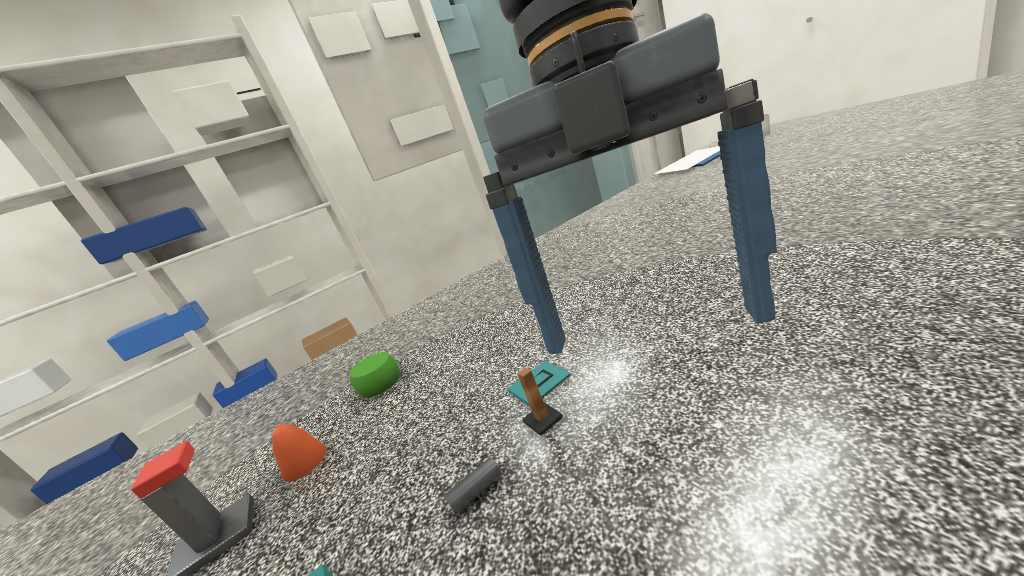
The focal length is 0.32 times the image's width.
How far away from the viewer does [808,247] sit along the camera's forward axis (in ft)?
2.31

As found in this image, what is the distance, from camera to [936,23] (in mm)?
2086

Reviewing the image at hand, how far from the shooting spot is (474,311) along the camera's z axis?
38.42 inches

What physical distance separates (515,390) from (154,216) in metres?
2.17

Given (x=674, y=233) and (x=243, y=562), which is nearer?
(x=243, y=562)

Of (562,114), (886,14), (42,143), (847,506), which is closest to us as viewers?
(562,114)

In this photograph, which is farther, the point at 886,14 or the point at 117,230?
the point at 886,14

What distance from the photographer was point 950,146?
0.91m

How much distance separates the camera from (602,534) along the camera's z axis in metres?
0.36

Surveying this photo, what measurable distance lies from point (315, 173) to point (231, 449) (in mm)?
1778

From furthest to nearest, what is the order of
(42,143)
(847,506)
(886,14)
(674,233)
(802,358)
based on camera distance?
1. (886,14)
2. (42,143)
3. (674,233)
4. (802,358)
5. (847,506)

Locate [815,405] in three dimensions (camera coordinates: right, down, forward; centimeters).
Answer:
(34.2, 13.2, 40.5)

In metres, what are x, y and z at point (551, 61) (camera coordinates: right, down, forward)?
(0.021, -0.123, 0.195)

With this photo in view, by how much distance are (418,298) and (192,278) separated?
6.002 ft

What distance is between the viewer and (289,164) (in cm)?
224.8

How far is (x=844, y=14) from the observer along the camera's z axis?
2.34 metres

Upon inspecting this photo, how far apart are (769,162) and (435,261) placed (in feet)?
10.27

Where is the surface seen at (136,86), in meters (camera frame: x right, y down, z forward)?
(-2.628, -1.410, 2.512)

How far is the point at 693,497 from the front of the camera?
0.36 metres

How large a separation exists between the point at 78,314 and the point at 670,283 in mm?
3794

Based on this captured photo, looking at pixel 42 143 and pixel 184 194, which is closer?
pixel 42 143

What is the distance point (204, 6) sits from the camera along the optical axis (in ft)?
8.68

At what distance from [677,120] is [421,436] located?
563mm
